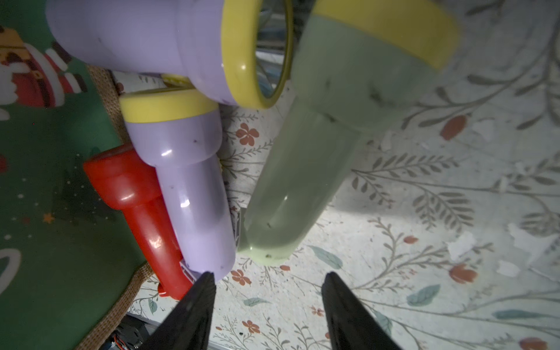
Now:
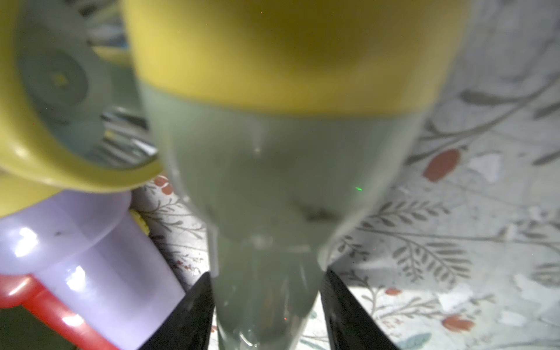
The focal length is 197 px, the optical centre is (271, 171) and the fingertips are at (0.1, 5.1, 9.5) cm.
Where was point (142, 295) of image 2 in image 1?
[216, 217]
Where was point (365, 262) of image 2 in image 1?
[389, 210]
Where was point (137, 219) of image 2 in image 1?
[218, 161]
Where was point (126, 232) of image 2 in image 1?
[214, 165]
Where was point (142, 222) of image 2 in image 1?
[220, 164]
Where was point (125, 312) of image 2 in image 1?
[201, 228]
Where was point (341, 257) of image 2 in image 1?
[372, 204]
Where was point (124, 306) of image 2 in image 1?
[202, 221]
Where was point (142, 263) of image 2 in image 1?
[220, 191]
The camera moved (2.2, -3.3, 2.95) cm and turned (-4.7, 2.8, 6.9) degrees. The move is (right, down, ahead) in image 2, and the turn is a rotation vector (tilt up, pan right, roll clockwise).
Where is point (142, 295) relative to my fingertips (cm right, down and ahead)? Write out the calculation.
In image 1: (216, 217)
Lens distortion: small
Corrected for the turn = (216, 217) rotated by (4.7, -2.8, -6.9) degrees = (212, 208)
Shift in y = 208 − 295 = -87 px
Pixels from centre = 208 − 171 = 37 px
Depth = (focal length × move down − pixels from centre × move ahead) / shift = (197 × (-3.3) − 37 × 2.95) / (-87) = (-650.1 − 109.15) / (-87) = -759.25 / (-87) = 8.7 cm
Right of the camera ≈ -5.7 cm
Down from the camera ≈ 5.1 cm
Offset = (right, down, depth) − fingertips = (-5.7, 5.1, 8.7) − (0.1, 5.1, 9.5) = (-5.8, 0.0, -0.8) cm
Between the fingers? no
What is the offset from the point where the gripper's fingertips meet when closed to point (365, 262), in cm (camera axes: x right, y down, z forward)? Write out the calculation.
In image 1: (389, 210)
Lens distortion: small
Corrected for the turn = (389, 210) rotated by (4.7, -2.8, -6.9) degrees = (378, 179)
Shift in y = 179 − 262 = -83 px
Pixels from centre = 179 − 171 = 8 px
Depth = (focal length × move down − pixels from centre × move ahead) / shift = (197 × (-3.3) − 8 × 2.95) / (-83) = (-650.1 − 23.6) / (-83) = -673.7 / (-83) = 8.1 cm
Right of the camera ≈ 3.9 cm
Down from the camera ≈ 3.5 cm
Offset = (right, down, depth) − fingertips = (3.9, 3.5, 8.1) − (0.1, 5.1, 9.5) = (3.8, -1.6, -1.4) cm
Between the fingers? no
